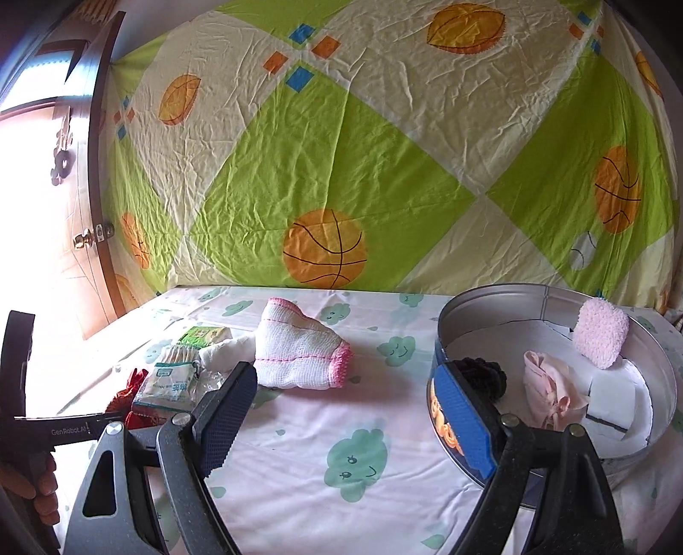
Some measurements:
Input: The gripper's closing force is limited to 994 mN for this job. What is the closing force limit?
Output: 994 mN
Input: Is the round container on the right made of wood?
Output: No, the round container looks like metal.
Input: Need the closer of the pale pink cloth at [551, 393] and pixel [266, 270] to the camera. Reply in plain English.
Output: The pale pink cloth at [551, 393] is in front.
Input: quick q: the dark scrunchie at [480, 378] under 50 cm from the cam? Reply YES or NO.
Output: YES
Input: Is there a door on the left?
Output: Yes, there is a brown door standing open on the left.
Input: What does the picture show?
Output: A gripper faces a table with small packets, cloth items and a round tin of soft items, in front of a patterned hanging cloth.
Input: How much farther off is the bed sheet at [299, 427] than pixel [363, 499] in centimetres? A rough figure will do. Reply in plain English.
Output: Looks like 7 cm.
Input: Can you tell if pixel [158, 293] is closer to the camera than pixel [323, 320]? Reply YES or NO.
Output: NO
